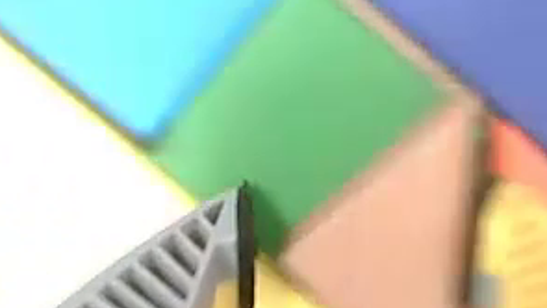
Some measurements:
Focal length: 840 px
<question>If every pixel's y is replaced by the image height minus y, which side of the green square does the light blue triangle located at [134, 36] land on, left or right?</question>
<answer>Left</answer>
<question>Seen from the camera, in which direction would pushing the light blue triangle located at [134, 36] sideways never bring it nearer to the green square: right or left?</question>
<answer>Left</answer>
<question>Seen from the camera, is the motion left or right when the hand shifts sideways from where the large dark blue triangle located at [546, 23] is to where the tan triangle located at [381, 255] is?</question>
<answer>Left</answer>
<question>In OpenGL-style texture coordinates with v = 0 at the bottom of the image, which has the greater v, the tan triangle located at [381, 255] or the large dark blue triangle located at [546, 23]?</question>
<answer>The large dark blue triangle</answer>
